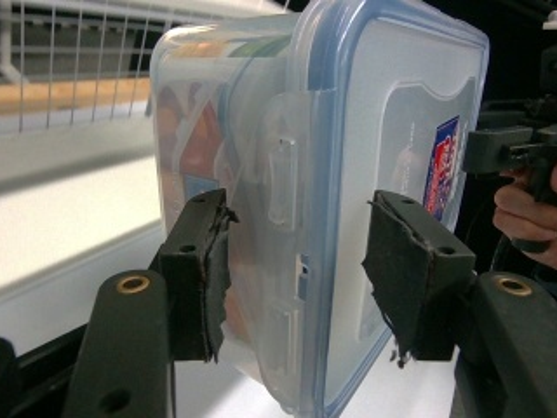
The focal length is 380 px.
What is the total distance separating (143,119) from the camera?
1.502 ft

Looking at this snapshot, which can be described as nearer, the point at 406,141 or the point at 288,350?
the point at 288,350

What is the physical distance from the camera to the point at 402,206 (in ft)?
0.317

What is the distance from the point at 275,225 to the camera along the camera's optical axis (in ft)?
0.337

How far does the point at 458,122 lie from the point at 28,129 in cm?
37.0

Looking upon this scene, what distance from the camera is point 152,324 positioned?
0.060 m

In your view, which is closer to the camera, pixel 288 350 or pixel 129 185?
pixel 288 350

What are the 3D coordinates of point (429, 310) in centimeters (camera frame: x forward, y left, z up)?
(7.8, -3.1, -2.1)

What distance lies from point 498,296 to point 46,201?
0.323 metres

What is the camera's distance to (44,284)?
0.252 metres

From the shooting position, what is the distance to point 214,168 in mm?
124

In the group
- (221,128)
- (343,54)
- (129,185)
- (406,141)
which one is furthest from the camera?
(129,185)

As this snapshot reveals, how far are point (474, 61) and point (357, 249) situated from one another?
0.503ft

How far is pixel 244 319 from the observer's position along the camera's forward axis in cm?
13.4

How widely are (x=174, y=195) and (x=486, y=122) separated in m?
0.229

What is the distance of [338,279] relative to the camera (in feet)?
0.377

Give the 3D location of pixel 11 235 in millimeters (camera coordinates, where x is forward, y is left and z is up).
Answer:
(261, 191, -19)

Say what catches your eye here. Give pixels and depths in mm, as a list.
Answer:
- side latch [284, 187]: 97 mm
